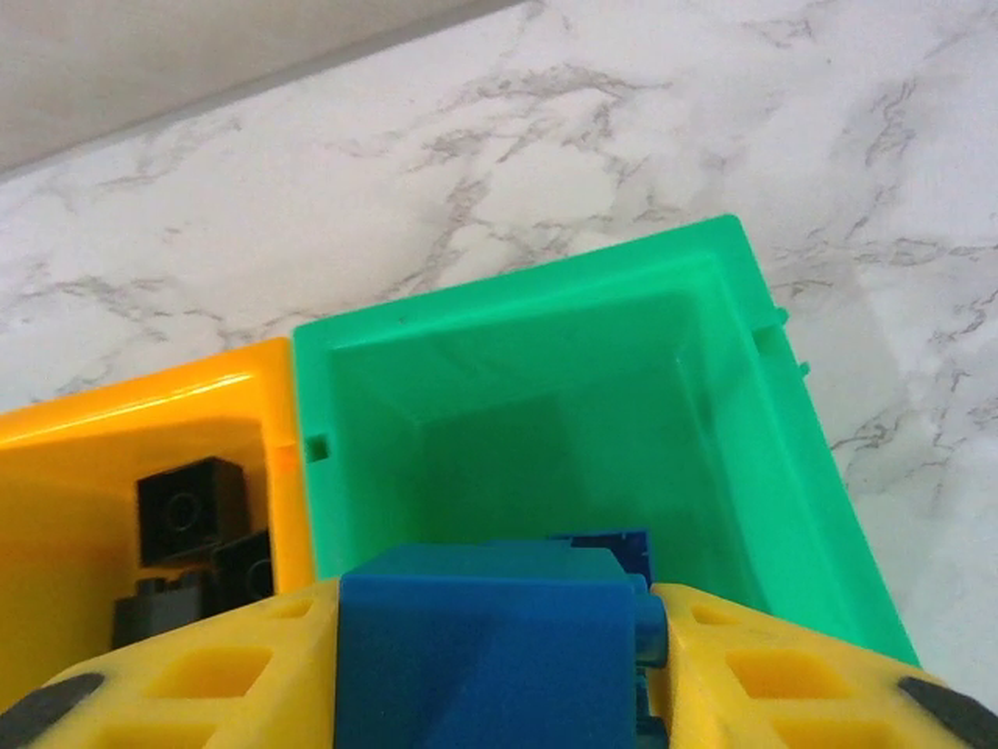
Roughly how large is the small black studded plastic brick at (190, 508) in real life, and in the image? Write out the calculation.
Physical size: about 3.3 cm
Opposite edges: (185, 465), (197, 558)
Size in pixels = sqrt((197 - 185)^2 + (558 - 465)^2) = 94 px
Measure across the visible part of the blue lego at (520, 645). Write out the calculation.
Physical size: about 4.2 cm
Opposite edges: (337, 645), (660, 645)
Size in pixels = 660 - 337 = 323 px
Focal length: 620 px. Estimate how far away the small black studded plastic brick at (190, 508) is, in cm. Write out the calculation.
Depth = focal length * physical size / size in pixels = 620 * 3.3 / 94 = 21.8 cm
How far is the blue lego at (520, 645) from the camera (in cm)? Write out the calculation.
Depth = focal length * physical size / size in pixels = 620 * 4.2 / 323 = 8.1 cm
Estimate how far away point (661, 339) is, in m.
0.194
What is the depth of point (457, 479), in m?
0.222
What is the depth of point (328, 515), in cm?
14.7
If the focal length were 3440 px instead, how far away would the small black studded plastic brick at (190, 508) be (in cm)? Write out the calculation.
Depth = focal length * physical size / size in pixels = 3440 * 3.3 / 94 = 120.8 cm
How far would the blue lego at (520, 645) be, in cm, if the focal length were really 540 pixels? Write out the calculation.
Depth = focal length * physical size / size in pixels = 540 * 4.2 / 323 = 7.0 cm
